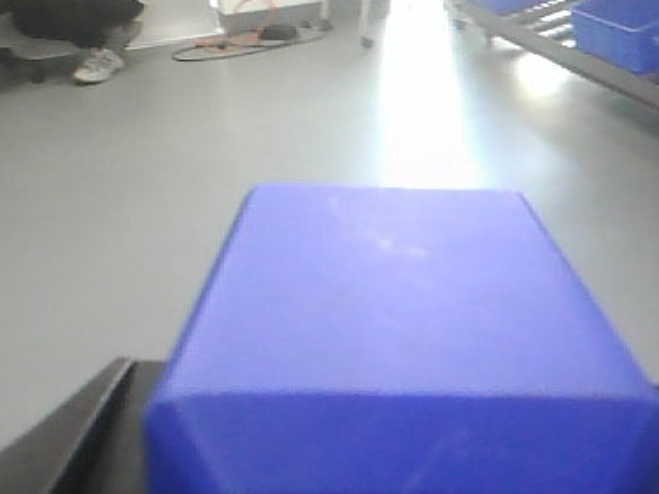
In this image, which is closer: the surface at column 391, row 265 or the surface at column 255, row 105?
The surface at column 391, row 265 is nearer the lens.
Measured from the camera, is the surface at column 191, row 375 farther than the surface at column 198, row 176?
No.
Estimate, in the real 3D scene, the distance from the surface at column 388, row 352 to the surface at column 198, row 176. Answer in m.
I get 2.82 meters.
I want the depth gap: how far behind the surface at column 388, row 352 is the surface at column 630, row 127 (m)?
My estimate is 2.76 meters.
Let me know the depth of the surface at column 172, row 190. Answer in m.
It's roughly 2.78 meters from the lens.
